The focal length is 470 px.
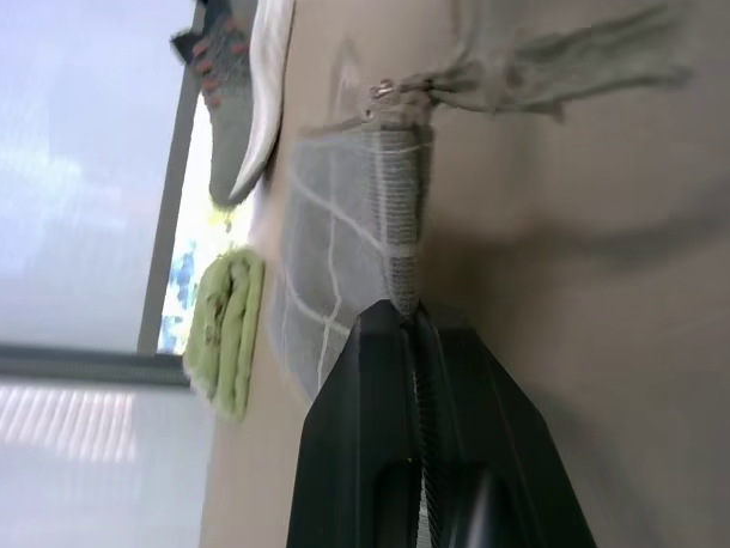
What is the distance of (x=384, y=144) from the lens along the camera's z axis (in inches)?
3.20

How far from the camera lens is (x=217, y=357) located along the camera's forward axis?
424 millimetres

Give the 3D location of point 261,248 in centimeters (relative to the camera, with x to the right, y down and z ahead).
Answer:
(-10.2, -2.5, 46.7)

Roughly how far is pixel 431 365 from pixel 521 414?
15 millimetres

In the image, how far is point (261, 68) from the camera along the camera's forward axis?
450 millimetres

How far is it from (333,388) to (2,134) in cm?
83.0

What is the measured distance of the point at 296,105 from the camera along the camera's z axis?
43.2cm

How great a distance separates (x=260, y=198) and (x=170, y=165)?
0.330 metres

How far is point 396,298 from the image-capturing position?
3.46 inches

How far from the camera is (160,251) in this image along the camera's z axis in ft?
2.437

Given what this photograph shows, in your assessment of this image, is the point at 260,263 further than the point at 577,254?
Yes

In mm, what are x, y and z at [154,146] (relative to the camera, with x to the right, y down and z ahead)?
(-337, -204, 754)

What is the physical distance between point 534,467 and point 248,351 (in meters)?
0.385

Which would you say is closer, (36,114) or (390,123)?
(390,123)

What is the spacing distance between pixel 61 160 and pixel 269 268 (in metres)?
0.494

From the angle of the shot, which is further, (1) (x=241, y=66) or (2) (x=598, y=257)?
(1) (x=241, y=66)

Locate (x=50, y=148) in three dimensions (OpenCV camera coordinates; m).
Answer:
(-0.471, -0.188, 0.701)

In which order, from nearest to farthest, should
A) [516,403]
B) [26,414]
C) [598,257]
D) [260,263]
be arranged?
1. [516,403]
2. [598,257]
3. [260,263]
4. [26,414]

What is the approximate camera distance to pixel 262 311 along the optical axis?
422mm

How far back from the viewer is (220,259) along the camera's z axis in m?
0.441

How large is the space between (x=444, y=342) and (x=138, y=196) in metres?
0.776

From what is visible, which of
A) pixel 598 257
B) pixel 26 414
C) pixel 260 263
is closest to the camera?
pixel 598 257

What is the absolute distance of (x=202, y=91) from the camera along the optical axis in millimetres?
470
